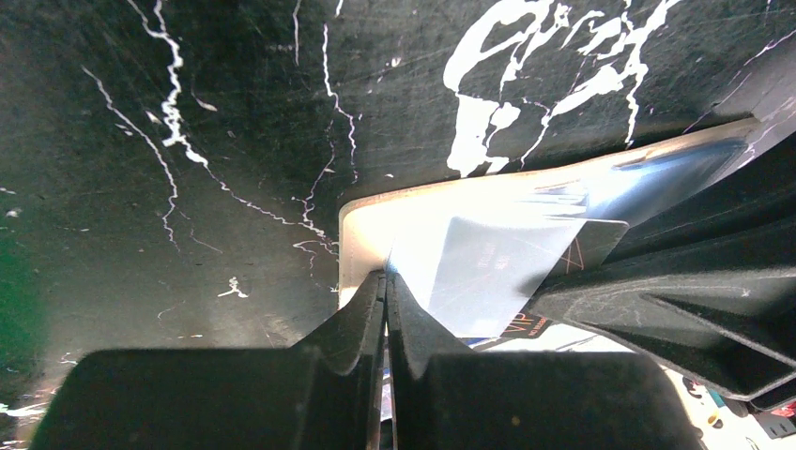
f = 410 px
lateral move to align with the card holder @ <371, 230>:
Left 3 millimeters.
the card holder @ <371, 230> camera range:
114 millimeters.
